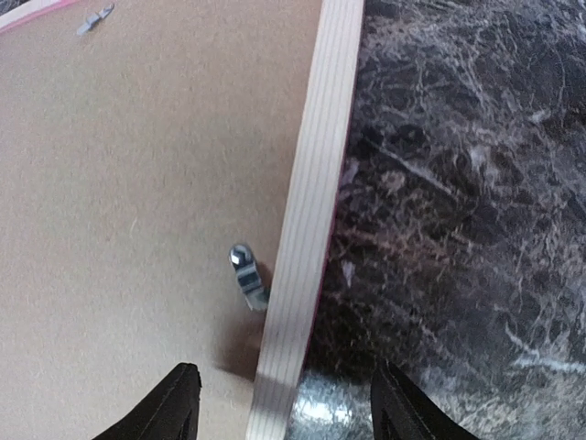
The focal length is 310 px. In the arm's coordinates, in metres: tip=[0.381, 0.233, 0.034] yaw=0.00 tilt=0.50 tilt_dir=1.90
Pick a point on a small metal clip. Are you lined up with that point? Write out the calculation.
Small metal clip: at (243, 260)
Where the gripper would land: (288, 375)
Offset right in the image: about -0.017 m
Offset up in the image: about 0.038 m
Image right, in the arm's axes = (cos(yaw), sin(yaw)) = (cos(0.00), sin(0.00)) = (1.000, 0.000)
Image up, in the arm's axes = (-sin(yaw), cos(yaw)) = (0.000, 1.000)
Move = offset right * image right + offset up * image up = -0.017 * (1.000, 0.000) + 0.038 * (0.000, 1.000) = (-0.017, 0.038) m
Goal = tip + move = (0.381, 0.233) + (-0.017, 0.038) = (0.364, 0.271) m
Length of the move = sqrt((-0.017)^2 + 0.038^2) = 0.042 m
Lined up (within 0.02 m)? 0.042 >= 0.02, so no
